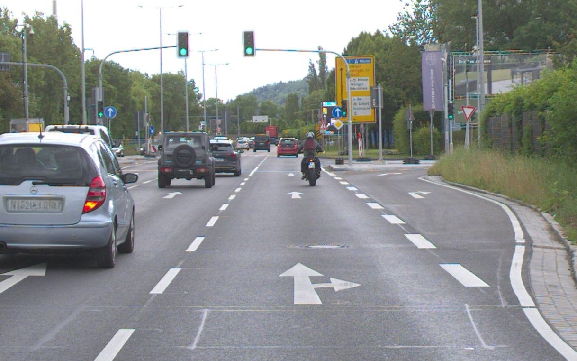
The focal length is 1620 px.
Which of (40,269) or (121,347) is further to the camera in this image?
(40,269)

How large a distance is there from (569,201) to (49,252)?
17.4 m

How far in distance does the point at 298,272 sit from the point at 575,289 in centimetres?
328

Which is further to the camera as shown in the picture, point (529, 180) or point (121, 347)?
point (529, 180)

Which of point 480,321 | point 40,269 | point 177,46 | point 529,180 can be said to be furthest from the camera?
point 177,46

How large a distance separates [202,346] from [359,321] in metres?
2.04

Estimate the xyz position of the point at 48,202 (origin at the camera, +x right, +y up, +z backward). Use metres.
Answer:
(-2.62, -0.23, -17.84)

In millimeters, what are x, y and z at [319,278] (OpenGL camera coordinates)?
(340, -1060, -17735)

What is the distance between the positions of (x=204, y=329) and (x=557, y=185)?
986 inches

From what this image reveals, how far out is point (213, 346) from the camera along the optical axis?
12064 millimetres

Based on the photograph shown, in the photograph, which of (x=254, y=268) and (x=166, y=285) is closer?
(x=166, y=285)

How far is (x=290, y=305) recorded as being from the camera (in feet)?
48.7

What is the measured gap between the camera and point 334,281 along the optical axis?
57.1 ft

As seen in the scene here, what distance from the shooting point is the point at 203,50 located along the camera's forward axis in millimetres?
79824

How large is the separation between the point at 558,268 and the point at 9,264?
653 centimetres

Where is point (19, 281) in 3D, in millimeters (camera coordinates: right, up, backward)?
(-2822, -1050, -17125)

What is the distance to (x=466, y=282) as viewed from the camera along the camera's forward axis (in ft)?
56.3

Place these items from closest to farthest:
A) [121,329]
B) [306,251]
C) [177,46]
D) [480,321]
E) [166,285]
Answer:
[121,329]
[480,321]
[166,285]
[306,251]
[177,46]

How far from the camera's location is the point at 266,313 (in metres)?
14.4

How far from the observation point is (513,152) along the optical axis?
2137 inches

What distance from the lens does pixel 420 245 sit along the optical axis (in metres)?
23.5

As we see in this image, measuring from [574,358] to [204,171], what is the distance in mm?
37187

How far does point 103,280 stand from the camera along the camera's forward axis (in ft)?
57.5
